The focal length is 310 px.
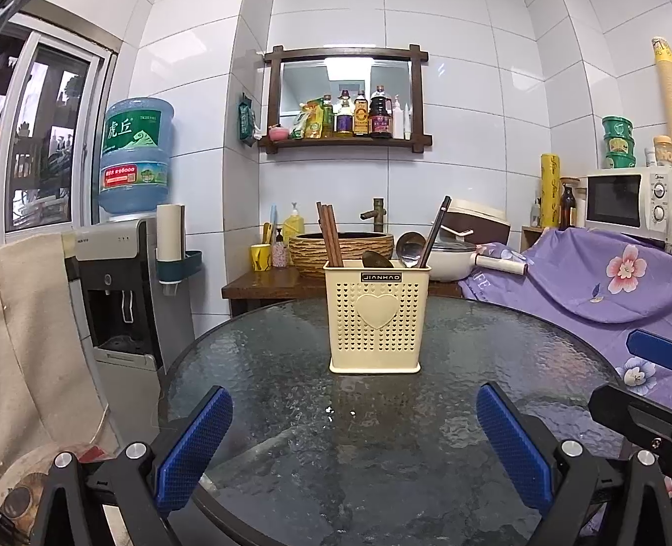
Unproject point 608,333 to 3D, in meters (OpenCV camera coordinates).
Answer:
(0.750, 0.149, 0.580)

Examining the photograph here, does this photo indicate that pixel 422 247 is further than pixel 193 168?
No

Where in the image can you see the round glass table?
[386, 461]

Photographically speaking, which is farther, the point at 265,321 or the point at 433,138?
the point at 433,138

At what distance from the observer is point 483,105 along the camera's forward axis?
1.219m

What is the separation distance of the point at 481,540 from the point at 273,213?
4.416 feet

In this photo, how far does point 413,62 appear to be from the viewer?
1.171 meters

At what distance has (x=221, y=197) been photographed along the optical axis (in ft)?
3.229

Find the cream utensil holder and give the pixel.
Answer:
[376,319]

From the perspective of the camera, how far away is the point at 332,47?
3.837ft

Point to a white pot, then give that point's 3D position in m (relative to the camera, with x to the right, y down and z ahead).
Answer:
[453, 262], at (0.375, -0.037, 0.928)

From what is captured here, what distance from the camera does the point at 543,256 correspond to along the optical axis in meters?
1.012

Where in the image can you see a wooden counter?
(277, 285)

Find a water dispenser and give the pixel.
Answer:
[118,302]

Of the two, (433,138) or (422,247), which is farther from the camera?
(433,138)

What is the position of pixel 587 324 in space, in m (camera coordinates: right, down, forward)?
(0.718, 0.133, 0.646)

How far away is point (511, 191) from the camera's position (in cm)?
129.5

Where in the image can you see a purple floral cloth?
(630, 292)

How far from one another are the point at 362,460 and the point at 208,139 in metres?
1.069

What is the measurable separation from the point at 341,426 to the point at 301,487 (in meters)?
0.100

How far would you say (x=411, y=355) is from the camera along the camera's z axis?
0.417 metres

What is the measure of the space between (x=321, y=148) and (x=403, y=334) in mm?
1135

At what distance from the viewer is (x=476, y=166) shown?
128.7cm
